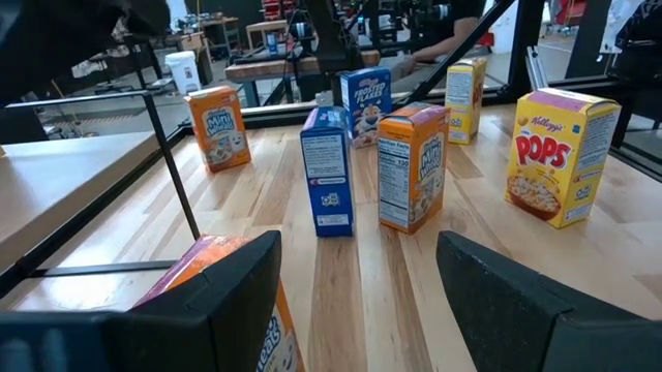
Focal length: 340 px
- Of point (293,141) and point (532,329), which is a longer way from the camera?
- That's point (293,141).
- Quick sanity check: point (434,96) more than 30 cm out from the camera?
- yes
- Which sits further from the lens, point (415,237) or point (182,261)?
- Point (415,237).
